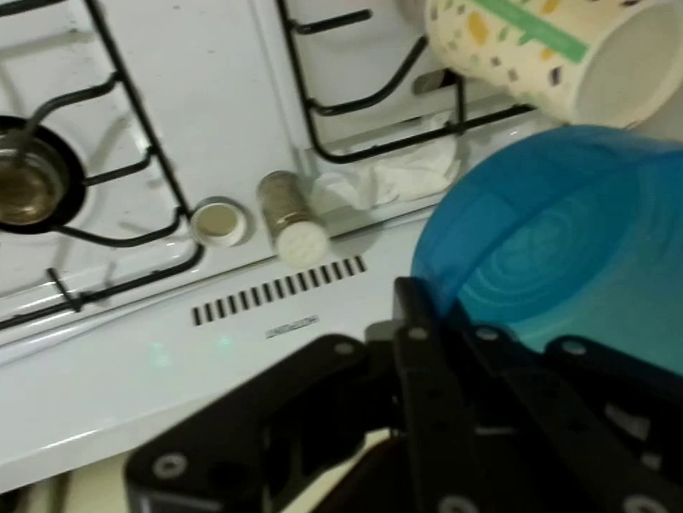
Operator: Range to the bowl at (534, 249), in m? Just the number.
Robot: 0.199
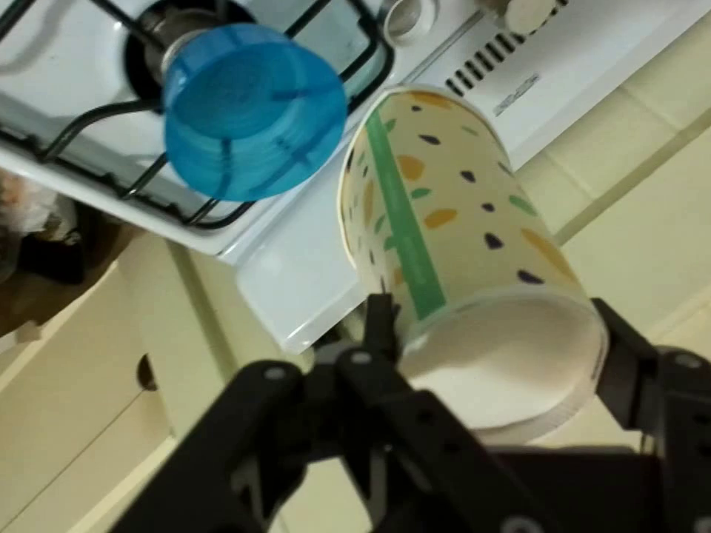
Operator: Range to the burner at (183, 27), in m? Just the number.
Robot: 0.372
